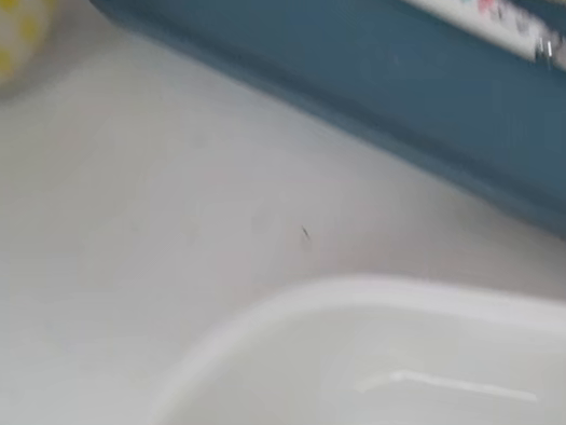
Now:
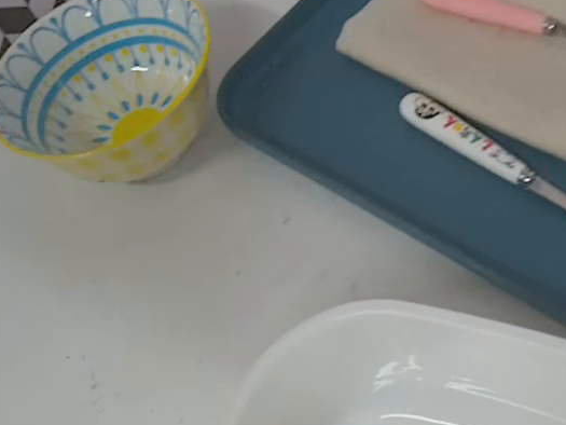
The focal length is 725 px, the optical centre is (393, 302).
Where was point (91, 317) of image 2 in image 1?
out of view
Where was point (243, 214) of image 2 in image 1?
[134, 137]
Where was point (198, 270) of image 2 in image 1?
[76, 228]
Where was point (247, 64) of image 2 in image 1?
out of view
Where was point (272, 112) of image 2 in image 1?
out of view
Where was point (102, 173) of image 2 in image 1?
out of view
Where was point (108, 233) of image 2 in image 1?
out of view
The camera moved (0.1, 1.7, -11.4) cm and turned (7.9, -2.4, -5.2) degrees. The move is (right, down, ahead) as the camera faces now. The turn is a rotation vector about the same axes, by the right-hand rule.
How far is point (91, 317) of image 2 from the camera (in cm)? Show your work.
Same point in image 1: out of view, so can't triangulate
Depth by eye: about 37.4 cm
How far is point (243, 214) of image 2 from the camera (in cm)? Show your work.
Same point in image 1: (134, 137)
Lens distortion: small, but non-square pixels can throw off triangulation
Depth by eye: about 38.9 cm
